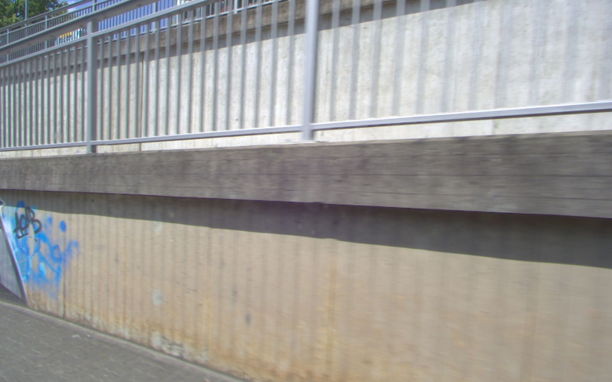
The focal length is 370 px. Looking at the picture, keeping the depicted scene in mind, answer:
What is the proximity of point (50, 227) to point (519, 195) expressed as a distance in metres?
4.21

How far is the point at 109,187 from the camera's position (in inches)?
123

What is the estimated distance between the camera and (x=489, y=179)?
5.75ft

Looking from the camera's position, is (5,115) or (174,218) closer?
(174,218)

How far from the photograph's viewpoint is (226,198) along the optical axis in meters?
2.49

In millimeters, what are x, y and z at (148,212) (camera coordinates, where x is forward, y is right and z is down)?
(3026, -1302, 171)

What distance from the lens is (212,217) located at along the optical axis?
2704 mm

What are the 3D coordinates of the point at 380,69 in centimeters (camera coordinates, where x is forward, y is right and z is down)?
(215, 42, -66)

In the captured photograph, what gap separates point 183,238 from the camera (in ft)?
9.31

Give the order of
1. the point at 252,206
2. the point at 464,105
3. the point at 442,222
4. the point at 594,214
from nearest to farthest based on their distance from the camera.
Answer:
the point at 594,214
the point at 442,222
the point at 252,206
the point at 464,105

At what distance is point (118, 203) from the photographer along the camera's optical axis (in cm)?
323

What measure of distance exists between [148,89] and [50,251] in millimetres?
2062

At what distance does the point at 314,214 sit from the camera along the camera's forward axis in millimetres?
2303

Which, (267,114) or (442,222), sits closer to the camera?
(442,222)

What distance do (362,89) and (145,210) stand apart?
1998mm

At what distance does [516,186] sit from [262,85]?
1674 mm

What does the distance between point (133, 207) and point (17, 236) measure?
2175 millimetres

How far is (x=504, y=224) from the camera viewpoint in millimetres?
1812

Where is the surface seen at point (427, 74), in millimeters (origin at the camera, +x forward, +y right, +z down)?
(2058, 651, -606)

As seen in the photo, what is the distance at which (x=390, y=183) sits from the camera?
1984mm

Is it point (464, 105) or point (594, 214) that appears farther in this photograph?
point (464, 105)

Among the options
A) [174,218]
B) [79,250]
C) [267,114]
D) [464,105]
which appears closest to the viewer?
[174,218]

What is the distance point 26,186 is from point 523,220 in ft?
14.7
